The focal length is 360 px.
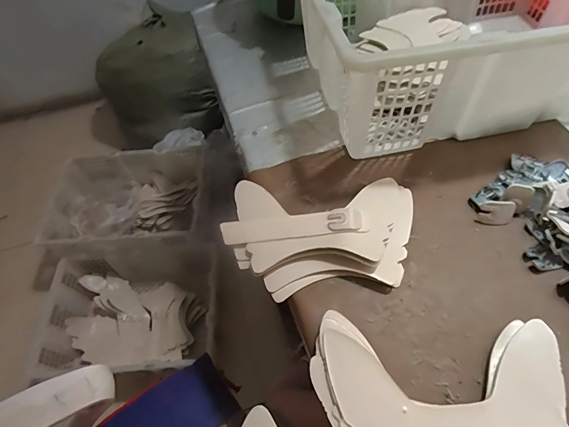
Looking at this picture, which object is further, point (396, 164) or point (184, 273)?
point (184, 273)

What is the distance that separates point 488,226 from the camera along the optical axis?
0.44 metres

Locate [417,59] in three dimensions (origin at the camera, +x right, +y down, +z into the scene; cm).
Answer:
(14.1, -16.3, 38.9)

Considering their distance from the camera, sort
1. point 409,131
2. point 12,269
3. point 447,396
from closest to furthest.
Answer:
point 447,396
point 409,131
point 12,269

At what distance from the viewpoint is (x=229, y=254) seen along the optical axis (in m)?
1.07

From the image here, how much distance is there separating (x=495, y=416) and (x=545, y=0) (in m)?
0.72

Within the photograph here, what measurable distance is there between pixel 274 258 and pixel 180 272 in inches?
32.41

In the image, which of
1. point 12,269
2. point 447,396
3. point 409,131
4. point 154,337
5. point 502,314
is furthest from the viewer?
point 12,269

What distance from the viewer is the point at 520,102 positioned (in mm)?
478

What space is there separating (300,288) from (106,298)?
927 mm

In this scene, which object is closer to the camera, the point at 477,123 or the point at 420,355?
the point at 420,355

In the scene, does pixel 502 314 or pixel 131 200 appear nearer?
pixel 502 314

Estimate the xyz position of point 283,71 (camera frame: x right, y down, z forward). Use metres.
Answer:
(-0.001, -0.256, 0.665)

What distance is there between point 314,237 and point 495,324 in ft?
0.69

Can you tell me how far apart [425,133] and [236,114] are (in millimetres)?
297

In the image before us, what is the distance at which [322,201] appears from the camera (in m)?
0.48

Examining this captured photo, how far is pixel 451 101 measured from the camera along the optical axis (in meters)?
0.46

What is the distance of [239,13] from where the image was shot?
76.9cm

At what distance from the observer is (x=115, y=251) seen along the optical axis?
109.0 centimetres

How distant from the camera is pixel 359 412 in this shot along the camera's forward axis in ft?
1.04

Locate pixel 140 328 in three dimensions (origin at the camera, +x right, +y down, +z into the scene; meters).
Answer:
(-0.437, 0.351, 1.100)

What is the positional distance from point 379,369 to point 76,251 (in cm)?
102.5

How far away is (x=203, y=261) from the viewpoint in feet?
3.71
